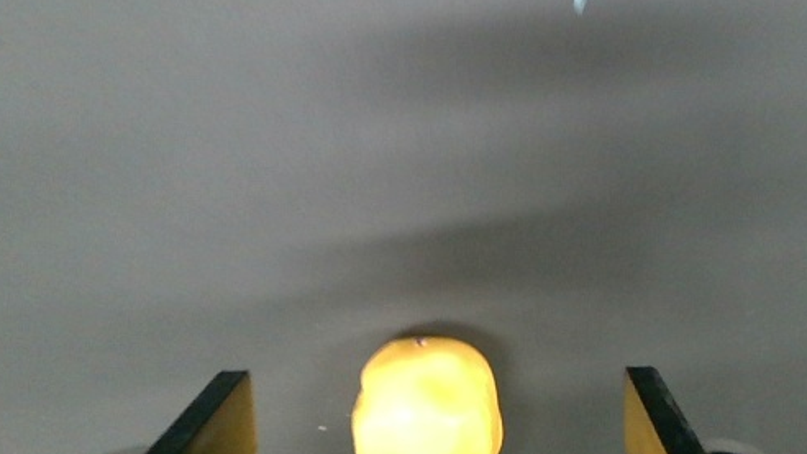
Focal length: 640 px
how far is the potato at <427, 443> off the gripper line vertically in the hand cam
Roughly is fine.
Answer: I'd say 47 mm down.
